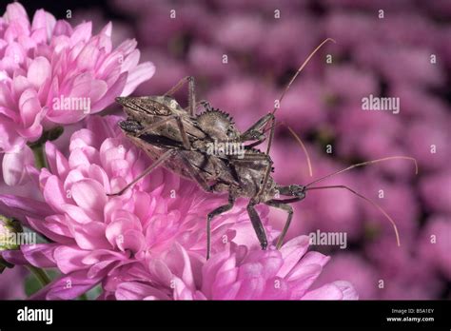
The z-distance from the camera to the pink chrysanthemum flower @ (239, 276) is 13.7 centimeters.
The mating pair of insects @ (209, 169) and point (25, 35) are 4.0 centimeters apart.
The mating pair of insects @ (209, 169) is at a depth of 15.6 centimeters.
